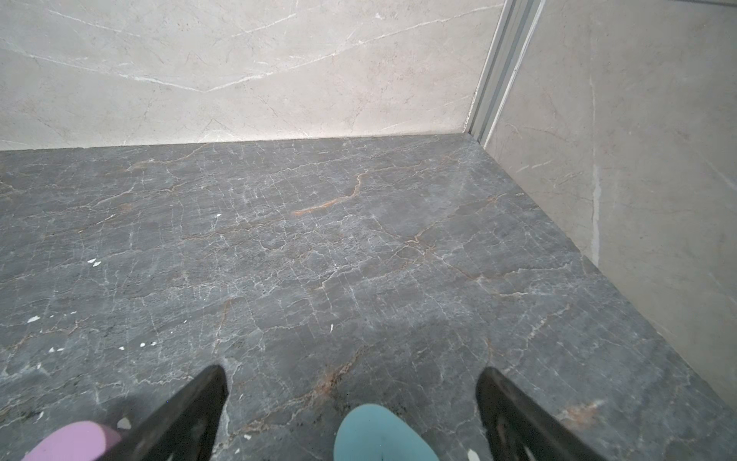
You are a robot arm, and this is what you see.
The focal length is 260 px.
more remote of pixel 354,211 and pixel 416,43: pixel 416,43
more remote of pixel 429,199 and pixel 357,420: pixel 429,199
more remote of pixel 407,244 and pixel 366,306: pixel 407,244
depth to pixel 100,385 (mm): 170
estimated 3D distance, pixel 429,199 to pixel 354,211 (mm): 96
Euclidean distance pixel 366,306 to pixel 416,43 (mm): 366
